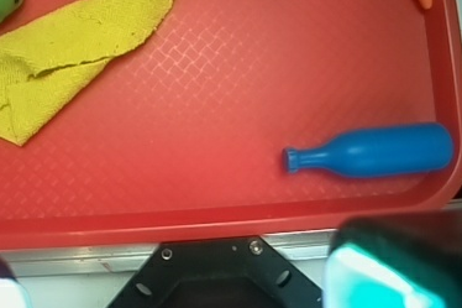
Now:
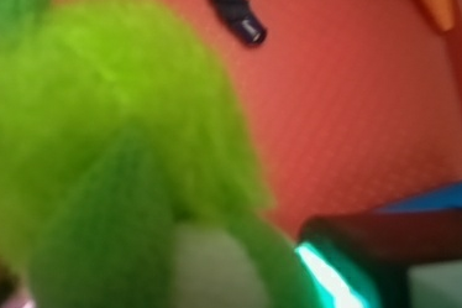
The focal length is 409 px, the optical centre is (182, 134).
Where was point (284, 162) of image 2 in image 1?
[283, 84]
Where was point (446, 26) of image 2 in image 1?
[427, 5]
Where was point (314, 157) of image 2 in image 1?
[307, 85]
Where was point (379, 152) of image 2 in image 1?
[359, 92]
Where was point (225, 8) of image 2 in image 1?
out of view
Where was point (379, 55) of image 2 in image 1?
[371, 18]
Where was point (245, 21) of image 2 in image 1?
out of view
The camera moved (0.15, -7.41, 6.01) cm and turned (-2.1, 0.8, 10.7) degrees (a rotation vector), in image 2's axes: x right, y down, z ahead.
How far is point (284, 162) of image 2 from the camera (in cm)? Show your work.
In image 1: (283, 84)
Lens distortion: small
With the camera's turn undone = (283, 84) rotated by (2.1, -0.8, -10.7) degrees = (265, 52)
Shift in y = 52 − 162 = -110 px
Pixels from centre = 52 − 134 = -82 px
Depth = (focal length × move down − pixels from centre × move ahead) ÷ shift = (409 × (-7.41) − (-82) × 6.01) ÷ (-110) = (-3030.69 − (-492.82)) ÷ (-110) = -2537.87 ÷ (-110) = 23.1 cm
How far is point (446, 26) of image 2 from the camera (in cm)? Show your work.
In image 1: (427, 5)
Lens distortion: too large to triangulate
Depth ≈ 22.8 cm
